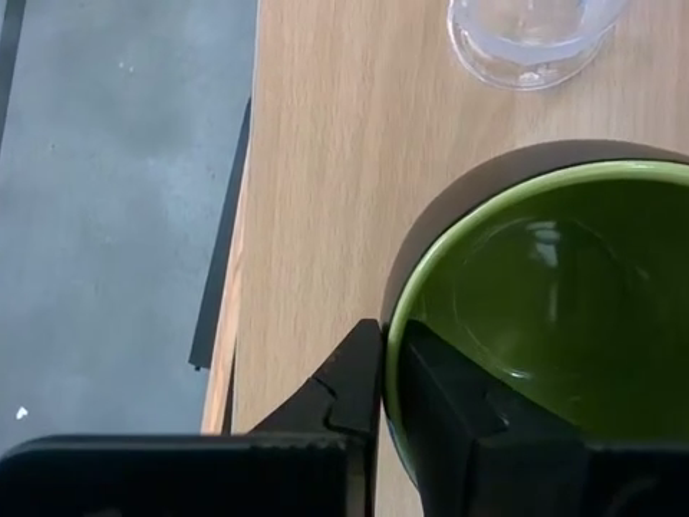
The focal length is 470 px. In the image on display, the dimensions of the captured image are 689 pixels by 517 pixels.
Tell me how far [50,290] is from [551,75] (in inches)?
56.66

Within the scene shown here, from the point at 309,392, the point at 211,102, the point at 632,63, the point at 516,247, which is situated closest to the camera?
the point at 309,392

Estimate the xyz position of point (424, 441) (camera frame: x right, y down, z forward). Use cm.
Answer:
(1.4, 3.2, 8.1)

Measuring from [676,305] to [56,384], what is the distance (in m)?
1.51

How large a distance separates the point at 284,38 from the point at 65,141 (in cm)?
131.5

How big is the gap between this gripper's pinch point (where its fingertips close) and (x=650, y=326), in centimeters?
8.4

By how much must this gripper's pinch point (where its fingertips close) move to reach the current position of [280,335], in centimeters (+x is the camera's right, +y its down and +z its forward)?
(-4.2, 1.5, 10.5)

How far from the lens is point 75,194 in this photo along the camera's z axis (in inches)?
50.45

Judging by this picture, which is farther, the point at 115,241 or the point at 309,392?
the point at 115,241

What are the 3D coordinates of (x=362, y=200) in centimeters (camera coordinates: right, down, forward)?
(0.8, -2.6, 21.1)

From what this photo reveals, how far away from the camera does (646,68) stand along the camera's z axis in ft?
0.62

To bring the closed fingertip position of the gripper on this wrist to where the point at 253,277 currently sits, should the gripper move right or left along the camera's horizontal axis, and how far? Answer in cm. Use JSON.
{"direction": "left", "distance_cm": 5.5}

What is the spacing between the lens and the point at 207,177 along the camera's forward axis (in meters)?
1.20

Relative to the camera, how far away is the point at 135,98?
1.25 m

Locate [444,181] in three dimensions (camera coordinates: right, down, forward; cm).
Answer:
(4.4, -3.4, 20.4)

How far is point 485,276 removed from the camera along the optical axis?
0.16 m

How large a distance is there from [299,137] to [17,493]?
0.19 m

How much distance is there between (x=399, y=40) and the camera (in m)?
0.21

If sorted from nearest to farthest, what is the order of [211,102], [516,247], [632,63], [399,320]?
1. [399,320]
2. [516,247]
3. [632,63]
4. [211,102]

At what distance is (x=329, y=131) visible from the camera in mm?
213

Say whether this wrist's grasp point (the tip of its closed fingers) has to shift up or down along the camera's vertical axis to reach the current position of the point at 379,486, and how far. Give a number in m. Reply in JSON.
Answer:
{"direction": "down", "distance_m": 0.080}

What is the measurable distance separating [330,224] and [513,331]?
0.09m

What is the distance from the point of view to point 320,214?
0.21 meters

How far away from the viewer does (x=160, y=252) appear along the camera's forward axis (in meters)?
1.24

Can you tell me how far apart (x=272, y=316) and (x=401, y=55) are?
13.2 centimetres

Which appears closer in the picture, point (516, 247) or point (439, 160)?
point (516, 247)
